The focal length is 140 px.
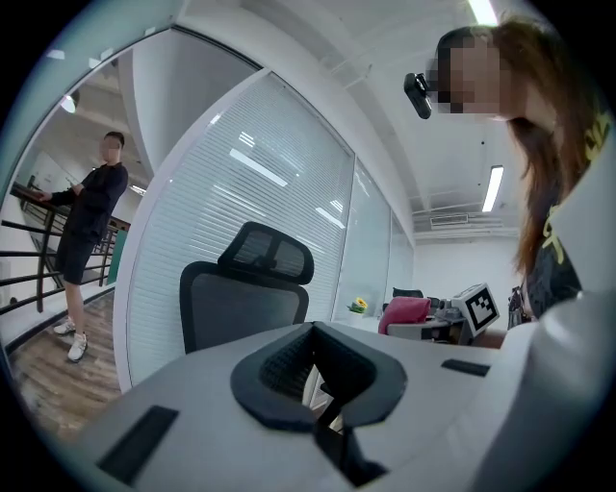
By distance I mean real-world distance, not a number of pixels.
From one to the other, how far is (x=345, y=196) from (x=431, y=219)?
10.633 ft

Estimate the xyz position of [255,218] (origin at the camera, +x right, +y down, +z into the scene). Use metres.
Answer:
(-0.255, -0.131, 0.644)

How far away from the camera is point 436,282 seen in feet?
9.556

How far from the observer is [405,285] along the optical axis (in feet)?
8.527

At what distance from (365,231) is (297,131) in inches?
41.03

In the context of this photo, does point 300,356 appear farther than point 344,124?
No

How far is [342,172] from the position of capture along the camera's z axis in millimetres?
1182

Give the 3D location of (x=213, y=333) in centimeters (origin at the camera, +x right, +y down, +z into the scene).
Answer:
(-31.3, 28.2, 37.5)

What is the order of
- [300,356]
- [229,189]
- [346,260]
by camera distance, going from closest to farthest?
[300,356] < [229,189] < [346,260]

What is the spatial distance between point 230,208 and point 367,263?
1247mm

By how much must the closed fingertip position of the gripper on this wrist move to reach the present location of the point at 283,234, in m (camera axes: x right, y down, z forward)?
(-0.108, -0.097, 0.418)

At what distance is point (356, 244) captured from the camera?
123.3 centimetres

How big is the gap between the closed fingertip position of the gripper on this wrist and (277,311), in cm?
53.7

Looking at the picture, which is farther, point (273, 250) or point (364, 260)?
point (364, 260)

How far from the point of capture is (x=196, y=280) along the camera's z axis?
37.9 centimetres

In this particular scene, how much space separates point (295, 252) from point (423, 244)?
4300mm

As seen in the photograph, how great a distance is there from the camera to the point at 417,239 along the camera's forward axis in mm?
3537

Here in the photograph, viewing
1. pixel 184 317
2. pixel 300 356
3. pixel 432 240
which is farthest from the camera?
pixel 432 240

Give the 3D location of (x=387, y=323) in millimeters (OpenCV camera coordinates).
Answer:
(133, 133, 217)

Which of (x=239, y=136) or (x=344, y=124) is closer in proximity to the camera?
(x=239, y=136)

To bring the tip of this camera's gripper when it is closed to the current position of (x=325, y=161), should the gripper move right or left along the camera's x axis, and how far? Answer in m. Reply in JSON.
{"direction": "right", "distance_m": 0.112}

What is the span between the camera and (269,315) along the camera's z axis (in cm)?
54.5

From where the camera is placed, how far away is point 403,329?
0.623 ft

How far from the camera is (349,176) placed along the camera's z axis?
1.260 metres

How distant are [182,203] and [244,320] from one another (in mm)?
493

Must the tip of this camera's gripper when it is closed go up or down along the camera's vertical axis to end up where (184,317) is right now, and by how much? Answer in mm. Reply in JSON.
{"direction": "down", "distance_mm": 157}

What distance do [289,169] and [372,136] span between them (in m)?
1.920
